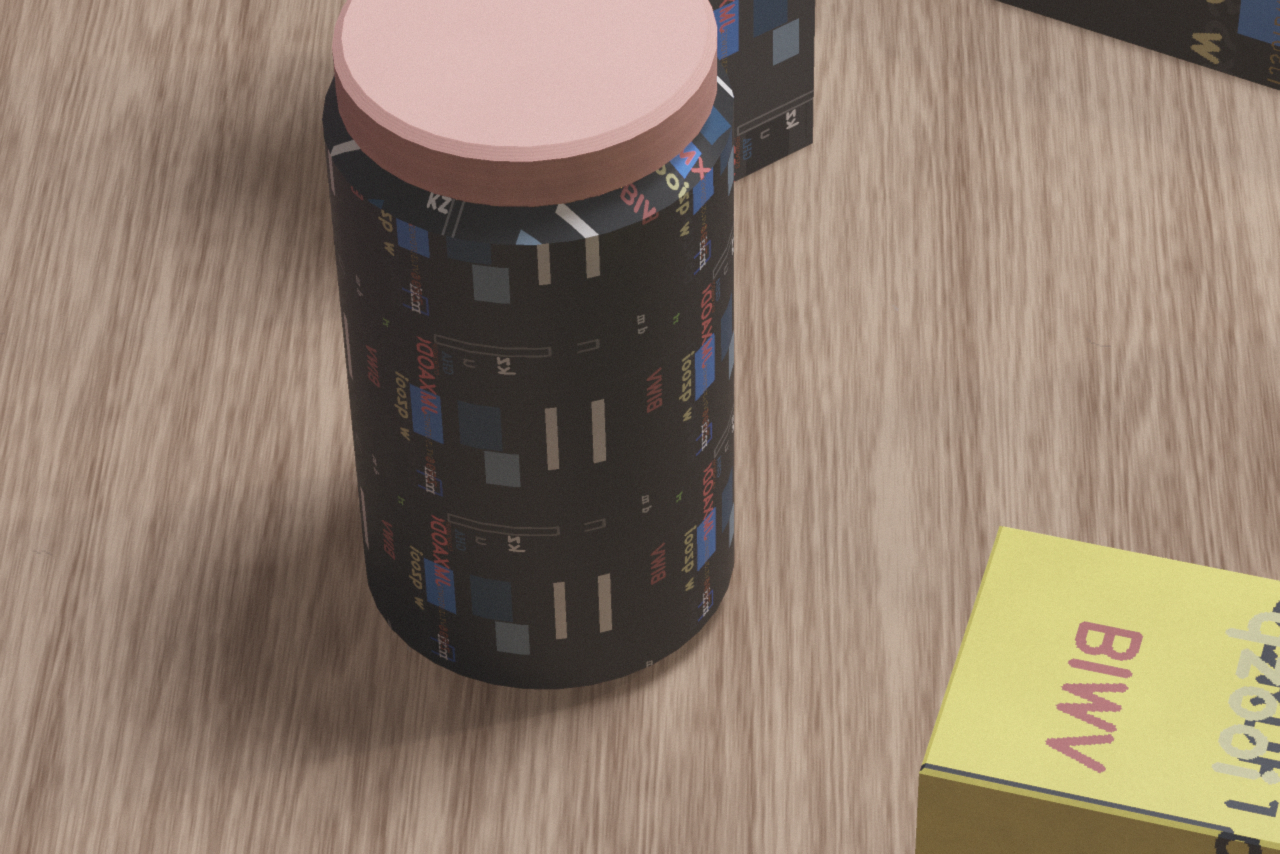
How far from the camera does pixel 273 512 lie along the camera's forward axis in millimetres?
877

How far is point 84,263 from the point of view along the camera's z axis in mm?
939

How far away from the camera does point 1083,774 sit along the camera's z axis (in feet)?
2.25

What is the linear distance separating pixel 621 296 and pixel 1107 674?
124 millimetres

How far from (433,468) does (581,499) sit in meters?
0.03

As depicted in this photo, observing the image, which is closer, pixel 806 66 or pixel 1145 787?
pixel 1145 787

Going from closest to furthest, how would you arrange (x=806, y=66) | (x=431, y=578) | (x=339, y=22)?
1. (x=339, y=22)
2. (x=431, y=578)
3. (x=806, y=66)

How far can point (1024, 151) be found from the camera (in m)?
0.96

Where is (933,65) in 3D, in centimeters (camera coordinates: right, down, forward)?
(7.4, -9.2, 98.7)

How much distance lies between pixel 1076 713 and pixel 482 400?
0.471ft

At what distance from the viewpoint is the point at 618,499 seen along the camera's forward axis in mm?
794

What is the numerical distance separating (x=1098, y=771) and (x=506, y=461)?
0.502 ft

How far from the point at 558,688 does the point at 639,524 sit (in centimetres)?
4.8

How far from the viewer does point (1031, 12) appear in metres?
1.00

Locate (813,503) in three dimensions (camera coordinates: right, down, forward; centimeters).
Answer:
(3.9, 1.7, 87.6)

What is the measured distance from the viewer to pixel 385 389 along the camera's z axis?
78.6cm

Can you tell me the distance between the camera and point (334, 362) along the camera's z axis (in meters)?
0.91

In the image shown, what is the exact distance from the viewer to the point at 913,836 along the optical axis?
31.71 inches

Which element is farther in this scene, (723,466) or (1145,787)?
(723,466)

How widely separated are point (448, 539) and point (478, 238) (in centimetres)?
8.6

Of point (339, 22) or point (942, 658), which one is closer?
point (339, 22)

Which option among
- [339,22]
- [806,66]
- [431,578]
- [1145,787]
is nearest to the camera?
[1145,787]

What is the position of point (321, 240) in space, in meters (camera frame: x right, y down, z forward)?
(-0.077, -0.045, 0.943)
